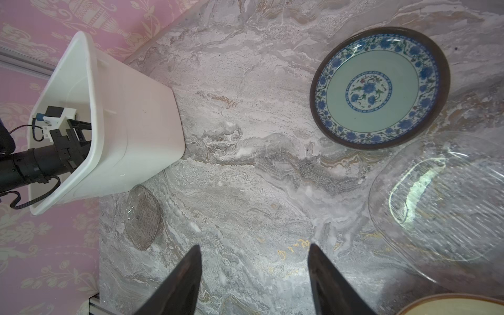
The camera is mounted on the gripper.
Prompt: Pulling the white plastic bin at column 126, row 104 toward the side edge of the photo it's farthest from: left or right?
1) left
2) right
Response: 2) right

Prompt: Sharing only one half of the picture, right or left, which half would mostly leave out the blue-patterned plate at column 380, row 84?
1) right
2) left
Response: 2) left

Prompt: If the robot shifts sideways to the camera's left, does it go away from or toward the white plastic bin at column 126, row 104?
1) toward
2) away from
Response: 1) toward

